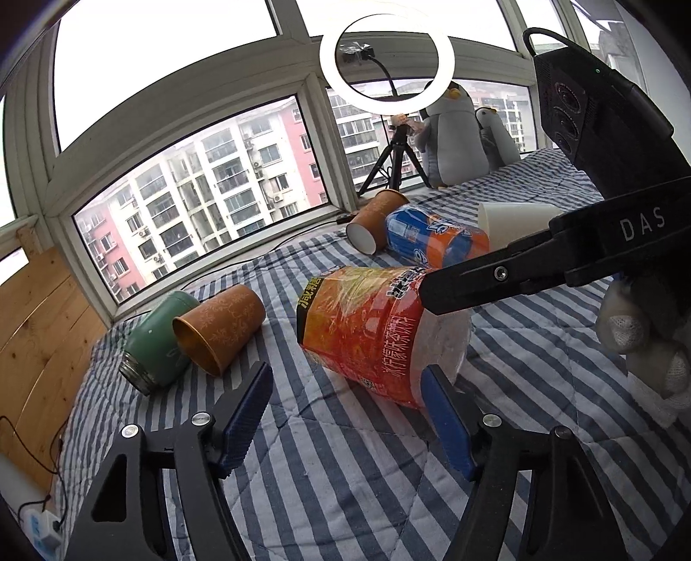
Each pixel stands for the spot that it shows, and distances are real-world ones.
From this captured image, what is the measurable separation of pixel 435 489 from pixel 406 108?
564mm

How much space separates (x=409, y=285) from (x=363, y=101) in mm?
479

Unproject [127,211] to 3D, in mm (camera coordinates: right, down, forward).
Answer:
(-513, -192, 442)

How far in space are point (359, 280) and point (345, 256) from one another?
8.72 inches

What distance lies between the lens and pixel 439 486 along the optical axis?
0.365 feet

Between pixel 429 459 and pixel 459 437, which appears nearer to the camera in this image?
pixel 459 437

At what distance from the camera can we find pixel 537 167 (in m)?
0.496

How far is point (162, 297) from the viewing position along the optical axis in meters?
0.505

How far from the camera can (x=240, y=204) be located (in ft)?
1.812

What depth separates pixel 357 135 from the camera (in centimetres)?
54.7

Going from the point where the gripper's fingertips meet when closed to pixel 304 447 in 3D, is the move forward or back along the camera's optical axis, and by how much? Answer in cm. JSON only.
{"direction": "forward", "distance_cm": 2.6}

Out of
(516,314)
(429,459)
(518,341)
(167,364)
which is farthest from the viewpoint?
(167,364)

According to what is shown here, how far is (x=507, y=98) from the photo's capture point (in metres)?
0.614

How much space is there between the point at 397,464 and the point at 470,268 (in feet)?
0.386

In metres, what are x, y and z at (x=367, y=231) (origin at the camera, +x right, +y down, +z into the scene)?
(0.026, -0.079, 0.329)

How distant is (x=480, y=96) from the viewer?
1.927 ft

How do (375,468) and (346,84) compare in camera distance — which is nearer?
(375,468)

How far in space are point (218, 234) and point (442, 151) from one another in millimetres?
562

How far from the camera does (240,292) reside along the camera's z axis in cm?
25.9

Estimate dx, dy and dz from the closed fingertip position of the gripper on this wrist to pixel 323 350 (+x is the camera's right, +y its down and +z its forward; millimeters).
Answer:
(-14, -1, 26)

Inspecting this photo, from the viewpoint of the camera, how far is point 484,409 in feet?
0.462

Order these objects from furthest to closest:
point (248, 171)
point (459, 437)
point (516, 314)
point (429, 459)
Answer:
point (248, 171), point (516, 314), point (429, 459), point (459, 437)

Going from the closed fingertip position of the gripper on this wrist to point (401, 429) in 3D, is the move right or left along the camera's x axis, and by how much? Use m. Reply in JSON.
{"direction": "right", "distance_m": 0.035}

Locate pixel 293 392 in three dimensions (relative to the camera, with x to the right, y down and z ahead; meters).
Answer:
(-0.043, 0.079, 0.199)

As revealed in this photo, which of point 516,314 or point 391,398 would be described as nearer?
point 391,398

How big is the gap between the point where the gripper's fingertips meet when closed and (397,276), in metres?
0.053

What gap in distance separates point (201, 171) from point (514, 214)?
588mm
